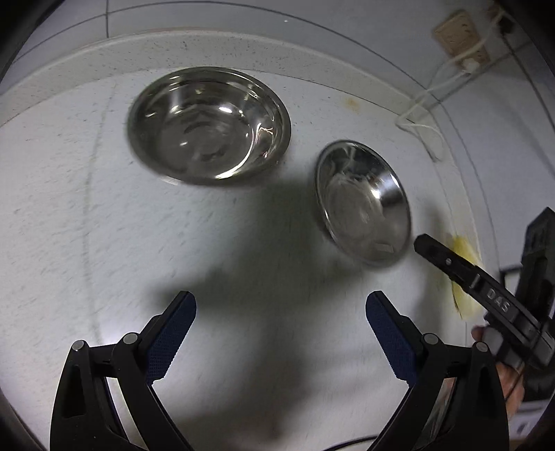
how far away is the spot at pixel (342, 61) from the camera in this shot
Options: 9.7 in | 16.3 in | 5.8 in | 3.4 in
9.7 in
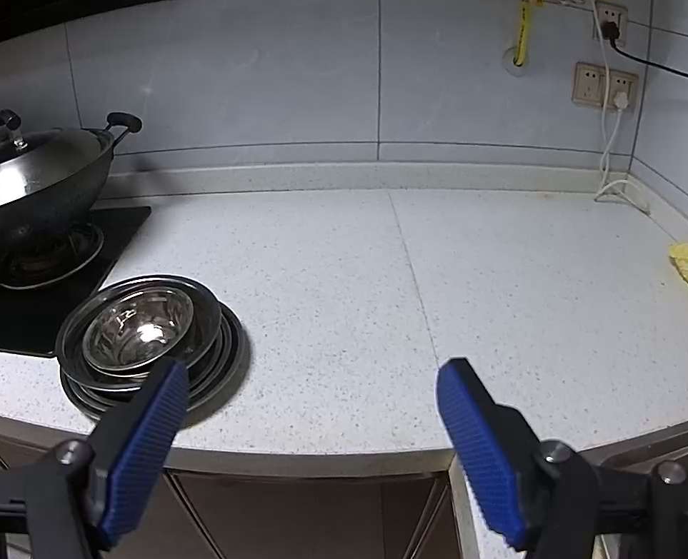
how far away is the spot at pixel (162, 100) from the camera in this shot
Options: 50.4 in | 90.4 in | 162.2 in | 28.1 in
28.1 in
